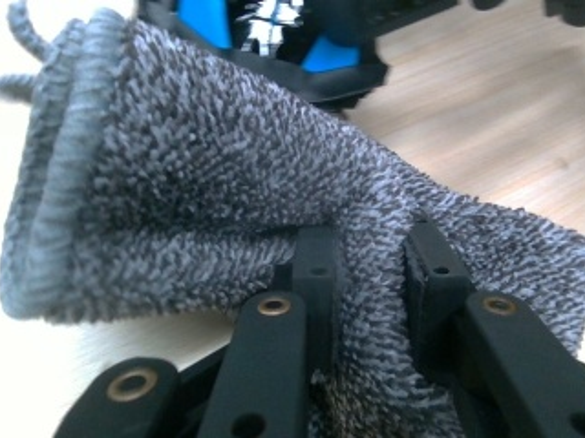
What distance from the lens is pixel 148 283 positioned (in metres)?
0.073

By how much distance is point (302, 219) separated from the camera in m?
0.086

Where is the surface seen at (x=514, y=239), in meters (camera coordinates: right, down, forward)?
(0.054, 0.005, 0.092)

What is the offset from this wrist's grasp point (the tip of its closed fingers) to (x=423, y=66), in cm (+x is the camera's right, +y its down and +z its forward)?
(3.4, -7.0, 4.5)

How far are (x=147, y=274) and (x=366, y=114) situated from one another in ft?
0.333

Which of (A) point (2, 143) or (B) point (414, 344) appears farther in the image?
(A) point (2, 143)

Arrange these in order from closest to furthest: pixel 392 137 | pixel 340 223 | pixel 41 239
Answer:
pixel 41 239
pixel 340 223
pixel 392 137

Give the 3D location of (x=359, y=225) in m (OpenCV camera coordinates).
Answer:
(0.015, 0.001, 0.087)

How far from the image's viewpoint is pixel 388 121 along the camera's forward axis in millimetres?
145

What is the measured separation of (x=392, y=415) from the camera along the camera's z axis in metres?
0.073

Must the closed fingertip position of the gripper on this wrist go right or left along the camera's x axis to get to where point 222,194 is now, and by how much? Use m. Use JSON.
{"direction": "left", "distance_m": 0.032}

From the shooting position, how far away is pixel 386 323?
77mm

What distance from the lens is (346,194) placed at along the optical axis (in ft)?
0.289

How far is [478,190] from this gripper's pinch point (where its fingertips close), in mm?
61

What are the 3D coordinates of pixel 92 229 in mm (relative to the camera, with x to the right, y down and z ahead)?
(-33, 2, 68)

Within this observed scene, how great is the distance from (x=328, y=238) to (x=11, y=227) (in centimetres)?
5.5

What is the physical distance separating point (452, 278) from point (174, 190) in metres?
0.051

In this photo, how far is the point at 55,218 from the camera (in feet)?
0.211

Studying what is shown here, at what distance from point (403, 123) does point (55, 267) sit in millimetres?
121

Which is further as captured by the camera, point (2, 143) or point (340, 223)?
point (2, 143)

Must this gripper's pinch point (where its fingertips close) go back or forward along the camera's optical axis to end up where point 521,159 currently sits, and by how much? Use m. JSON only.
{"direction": "forward", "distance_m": 0.038}

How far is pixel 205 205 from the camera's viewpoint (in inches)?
2.96

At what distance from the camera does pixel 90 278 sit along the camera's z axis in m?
0.068

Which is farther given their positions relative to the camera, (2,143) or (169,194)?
(2,143)

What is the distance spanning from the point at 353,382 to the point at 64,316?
0.173ft

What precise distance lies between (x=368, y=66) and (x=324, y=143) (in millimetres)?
44

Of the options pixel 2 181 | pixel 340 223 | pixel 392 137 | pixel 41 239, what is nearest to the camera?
pixel 41 239
